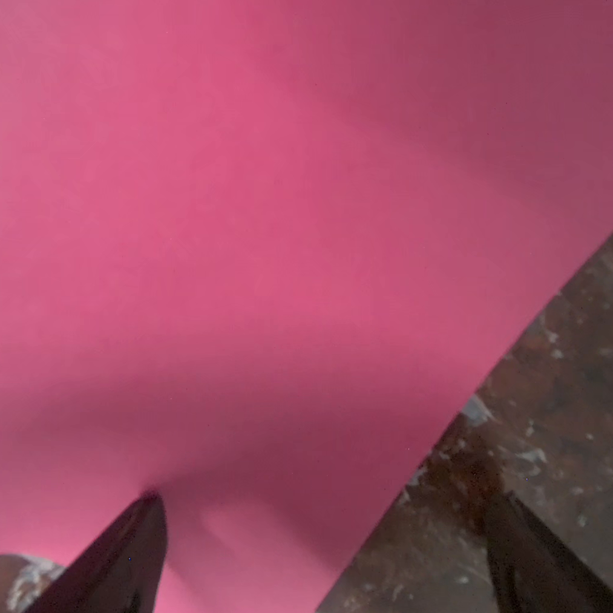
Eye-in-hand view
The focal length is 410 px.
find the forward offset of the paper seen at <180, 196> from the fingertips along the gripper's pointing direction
around 1.9 cm
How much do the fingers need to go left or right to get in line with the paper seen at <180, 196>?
left by 2.9 cm
